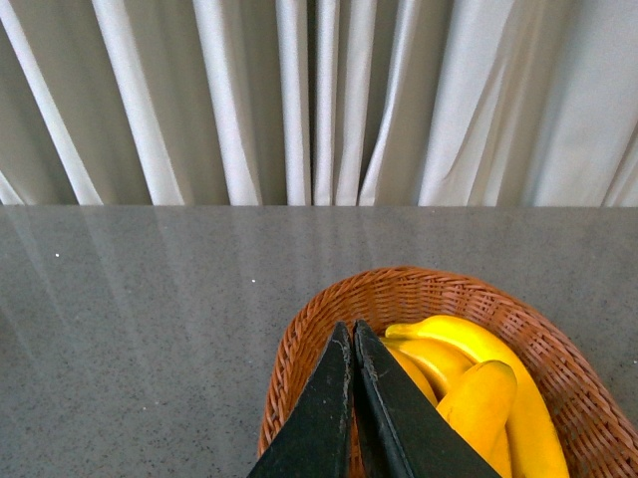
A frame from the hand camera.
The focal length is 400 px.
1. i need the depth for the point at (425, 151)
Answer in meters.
0.623 meters
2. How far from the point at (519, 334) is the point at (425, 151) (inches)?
14.0 inches
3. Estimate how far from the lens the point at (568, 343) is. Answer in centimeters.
31.9 centimeters
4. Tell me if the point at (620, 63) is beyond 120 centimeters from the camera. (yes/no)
No
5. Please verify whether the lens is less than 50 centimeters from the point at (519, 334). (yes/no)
Yes
